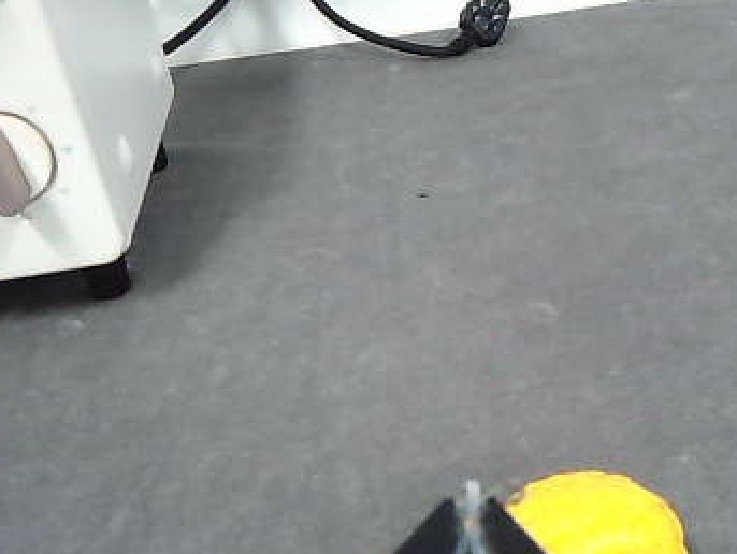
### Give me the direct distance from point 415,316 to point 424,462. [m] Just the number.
0.092

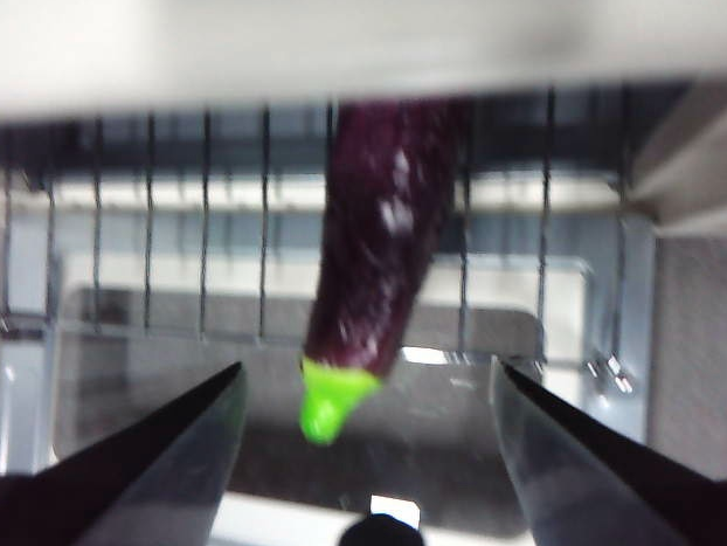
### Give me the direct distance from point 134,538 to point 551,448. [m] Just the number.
0.073

